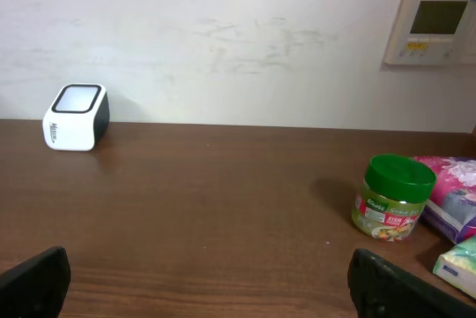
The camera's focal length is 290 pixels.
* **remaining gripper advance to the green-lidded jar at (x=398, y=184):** 19 cm
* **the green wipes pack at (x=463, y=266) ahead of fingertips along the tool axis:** 13 cm
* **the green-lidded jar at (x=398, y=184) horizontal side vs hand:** right
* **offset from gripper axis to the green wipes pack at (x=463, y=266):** right: 24 cm, down: 13 cm
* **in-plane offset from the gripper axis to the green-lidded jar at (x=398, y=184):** right: 20 cm, down: 8 cm
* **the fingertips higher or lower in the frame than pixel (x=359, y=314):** higher
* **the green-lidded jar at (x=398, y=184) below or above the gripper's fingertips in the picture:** above
